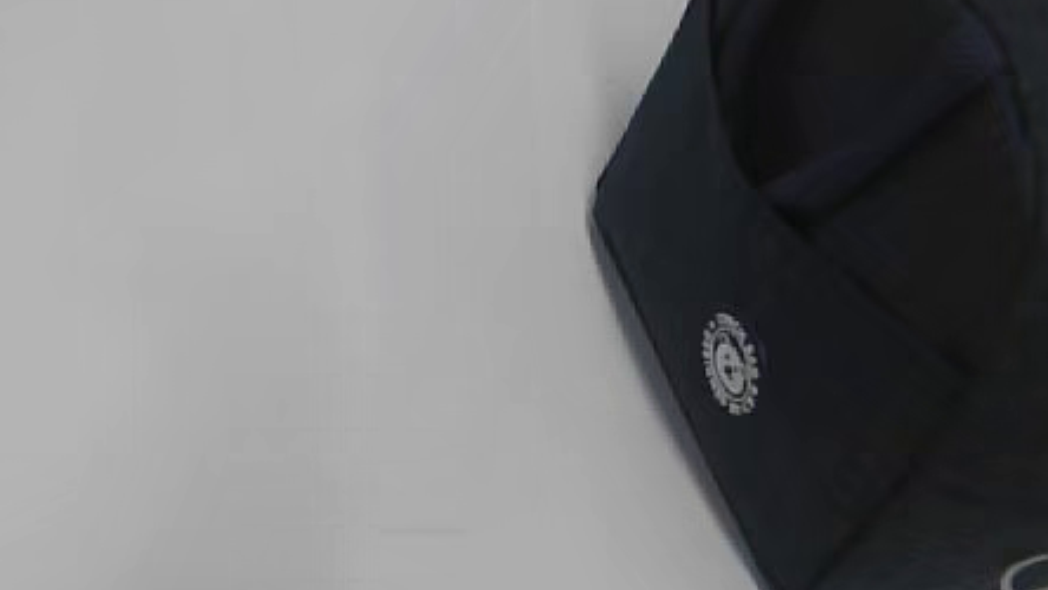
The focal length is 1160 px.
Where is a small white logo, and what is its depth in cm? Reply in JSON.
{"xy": [735, 374], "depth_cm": 38.3}
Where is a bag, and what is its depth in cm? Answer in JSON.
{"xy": [865, 201], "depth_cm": 31.9}
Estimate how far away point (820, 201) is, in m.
0.335
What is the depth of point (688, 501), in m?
0.412
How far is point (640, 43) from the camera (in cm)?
61.1
